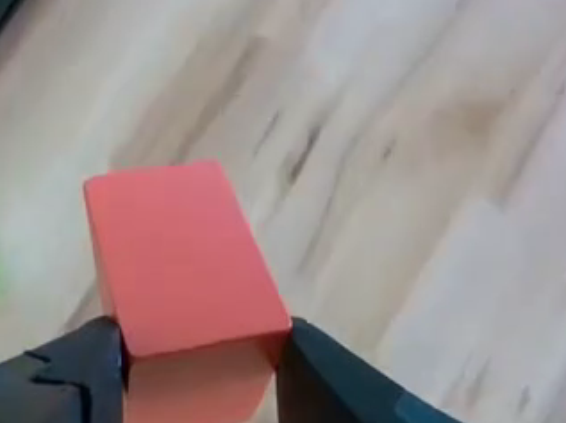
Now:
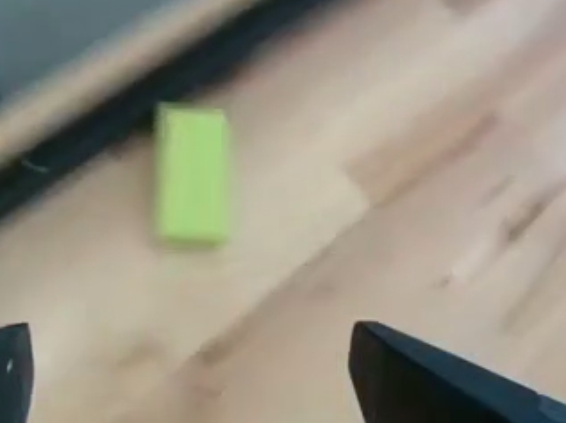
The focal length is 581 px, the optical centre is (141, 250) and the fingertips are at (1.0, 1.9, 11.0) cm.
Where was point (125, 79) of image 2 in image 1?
out of view
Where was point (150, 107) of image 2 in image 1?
out of view
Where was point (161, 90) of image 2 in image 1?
out of view
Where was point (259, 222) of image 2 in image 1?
[34, 257]
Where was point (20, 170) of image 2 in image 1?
out of view
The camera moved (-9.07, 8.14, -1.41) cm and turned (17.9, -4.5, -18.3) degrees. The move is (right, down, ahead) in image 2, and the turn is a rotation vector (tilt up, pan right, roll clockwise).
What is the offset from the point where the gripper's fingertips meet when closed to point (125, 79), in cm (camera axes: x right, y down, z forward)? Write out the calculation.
Same point in image 1: out of view, so can't triangulate
Depth by eye ≈ 26.1 cm
Right of the camera = (x - centre x) * depth / focal length = (125 - 141) * 26.1 / 581 = -0.7 cm
Down from the camera = (y - centre y) * depth / focal length = (79 - 250) * 26.1 / 581 = -7.7 cm
Offset = (right, down, depth) - fingertips = (-0.7, -7.7, 26.1) - (1.0, 1.9, 11.0) = (-1.7, -9.6, 15.1) cm
Between the fingers? no
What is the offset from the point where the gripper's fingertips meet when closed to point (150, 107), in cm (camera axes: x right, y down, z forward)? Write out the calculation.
Same point in image 1: out of view, so can't triangulate
Depth by eye ≈ 26.3 cm
Right of the camera = (x - centre x) * depth / focal length = (150 - 141) * 26.3 / 581 = 0.4 cm
Down from the camera = (y - centre y) * depth / focal length = (107 - 250) * 26.3 / 581 = -6.5 cm
Offset = (right, down, depth) - fingertips = (0.4, -6.5, 26.3) - (1.0, 1.9, 11.0) = (-0.6, -8.4, 15.3) cm
Between the fingers? no
